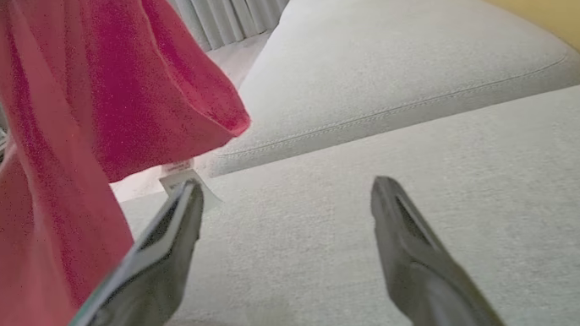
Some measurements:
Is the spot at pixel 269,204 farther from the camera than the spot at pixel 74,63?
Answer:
yes
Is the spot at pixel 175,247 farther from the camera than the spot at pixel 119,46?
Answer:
no
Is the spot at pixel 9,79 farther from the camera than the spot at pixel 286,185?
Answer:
no
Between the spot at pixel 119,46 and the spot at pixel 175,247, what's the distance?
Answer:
around 13.8 cm
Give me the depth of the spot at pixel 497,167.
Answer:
around 29.9 cm
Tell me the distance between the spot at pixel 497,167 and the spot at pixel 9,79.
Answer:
around 29.3 cm
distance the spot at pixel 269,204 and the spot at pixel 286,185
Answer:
around 3.2 cm
